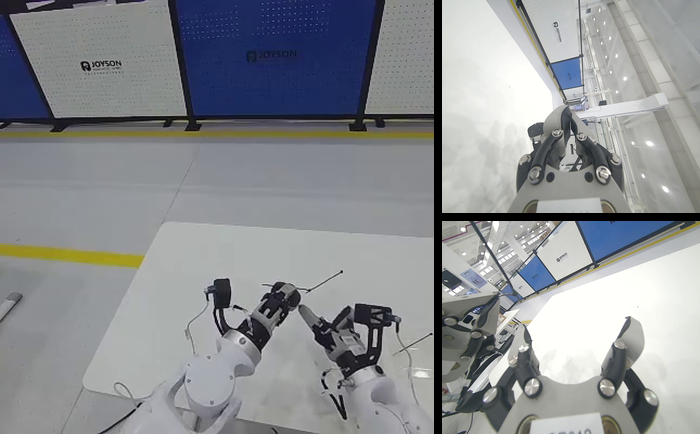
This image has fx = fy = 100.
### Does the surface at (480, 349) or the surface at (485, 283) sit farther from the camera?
Comparing the surface at (485, 283) and the surface at (480, 349), the more distant object is the surface at (485, 283).

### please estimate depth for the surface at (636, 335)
The distance from the camera to the surface at (636, 335) is 0.08 m.

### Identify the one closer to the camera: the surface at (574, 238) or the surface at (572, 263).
Depth-wise, of the surface at (574, 238) and the surface at (572, 263), the nearer is the surface at (574, 238).

